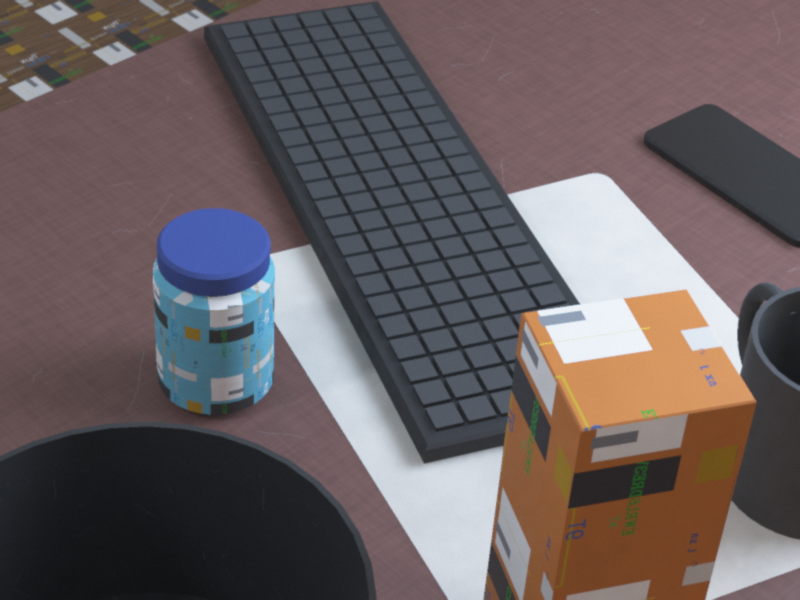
depth of the jar at (x=214, y=311)
In inches, please.
35.8

How far into the scene is the mug at (x=775, y=409), counting from the camera? In inches, please.
34.6

Work out how far the keyboard at (x=395, y=213) is from the camera's viewpoint. In inches, please.
42.6

What is the distance between the camera and point (x=377, y=116)? In inches, please.
45.6

quick q: point (x=659, y=356) farther from cam than point (x=258, y=107)?
No.

